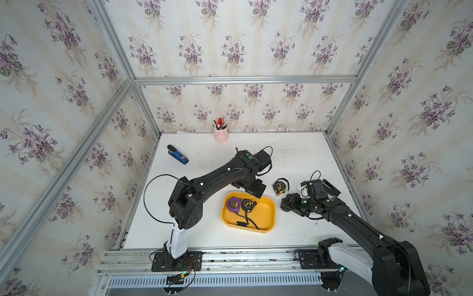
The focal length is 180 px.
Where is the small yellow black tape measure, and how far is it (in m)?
(279, 187), 0.939 m
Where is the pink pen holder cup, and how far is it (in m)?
(220, 136), 1.121 m
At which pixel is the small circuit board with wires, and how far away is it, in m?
(175, 279), 0.728 m
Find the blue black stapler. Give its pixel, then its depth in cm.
(173, 152), 106.7 cm
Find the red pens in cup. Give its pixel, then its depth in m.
(219, 124), 1.133 m
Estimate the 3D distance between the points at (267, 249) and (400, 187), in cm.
61.9
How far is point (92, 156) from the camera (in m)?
0.719
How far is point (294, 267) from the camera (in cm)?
73.4
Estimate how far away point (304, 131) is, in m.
1.271
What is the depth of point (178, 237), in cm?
55.9
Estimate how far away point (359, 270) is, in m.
0.517
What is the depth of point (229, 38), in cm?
84.3
